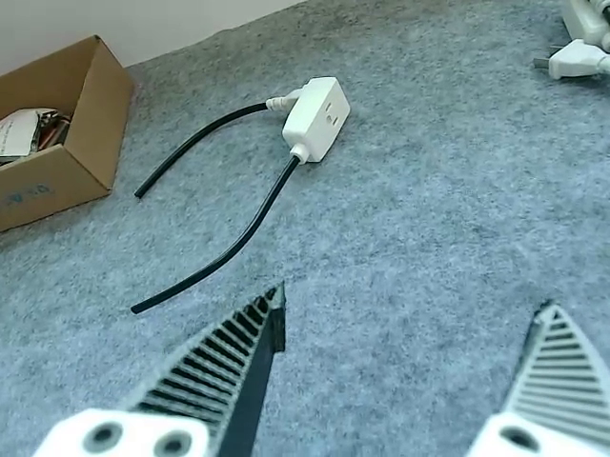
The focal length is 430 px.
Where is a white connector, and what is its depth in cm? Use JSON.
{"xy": [579, 59], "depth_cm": 27.9}
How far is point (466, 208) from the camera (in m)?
0.26
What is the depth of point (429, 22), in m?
0.39
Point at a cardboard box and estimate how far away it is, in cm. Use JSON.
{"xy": [96, 73], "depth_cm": 43.6}
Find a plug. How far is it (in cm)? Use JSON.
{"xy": [318, 114], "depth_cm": 31.0}
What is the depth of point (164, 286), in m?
0.30
